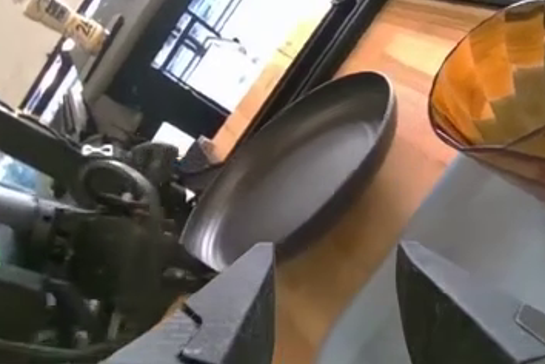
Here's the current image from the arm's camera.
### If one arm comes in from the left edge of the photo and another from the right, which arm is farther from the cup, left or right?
left

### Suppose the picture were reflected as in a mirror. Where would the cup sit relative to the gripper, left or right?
left

